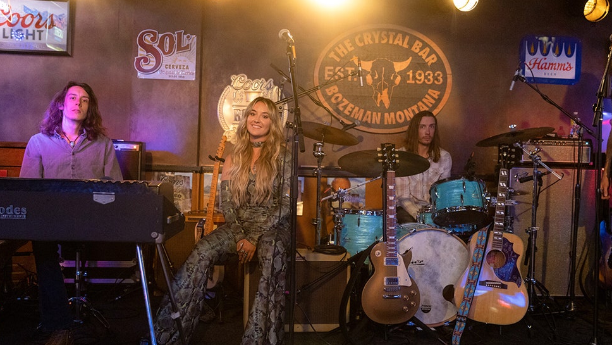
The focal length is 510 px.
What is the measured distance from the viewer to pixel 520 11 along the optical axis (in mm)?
5901

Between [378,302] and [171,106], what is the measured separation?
3.38m

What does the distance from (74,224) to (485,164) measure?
4762 mm

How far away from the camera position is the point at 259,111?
3899 millimetres

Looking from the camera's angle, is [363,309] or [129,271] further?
[129,271]

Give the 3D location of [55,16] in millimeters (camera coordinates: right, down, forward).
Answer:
(-2742, -1713, 5696)

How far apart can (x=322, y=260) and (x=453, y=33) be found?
342 centimetres

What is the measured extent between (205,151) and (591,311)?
166 inches

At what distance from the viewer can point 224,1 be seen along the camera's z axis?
5.80 m

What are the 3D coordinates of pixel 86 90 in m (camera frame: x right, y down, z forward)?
(-1.64, -0.61, 3.86)

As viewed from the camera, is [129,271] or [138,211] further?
[129,271]

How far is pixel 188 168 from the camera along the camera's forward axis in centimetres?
562

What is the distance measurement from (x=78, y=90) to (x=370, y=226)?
2.52 meters

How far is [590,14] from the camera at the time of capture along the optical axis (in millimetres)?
5681

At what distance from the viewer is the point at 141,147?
16.9 feet

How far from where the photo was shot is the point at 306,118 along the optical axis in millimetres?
5795

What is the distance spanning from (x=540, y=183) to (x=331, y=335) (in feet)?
8.22

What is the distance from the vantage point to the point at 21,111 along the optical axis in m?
5.66

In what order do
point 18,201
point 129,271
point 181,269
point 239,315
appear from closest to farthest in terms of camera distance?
1. point 18,201
2. point 181,269
3. point 239,315
4. point 129,271

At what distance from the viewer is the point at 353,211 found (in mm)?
4382

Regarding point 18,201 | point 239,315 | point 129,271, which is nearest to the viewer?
point 18,201

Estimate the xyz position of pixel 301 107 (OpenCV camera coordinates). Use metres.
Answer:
(-0.04, -0.74, 5.81)

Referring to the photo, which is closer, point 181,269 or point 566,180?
point 181,269
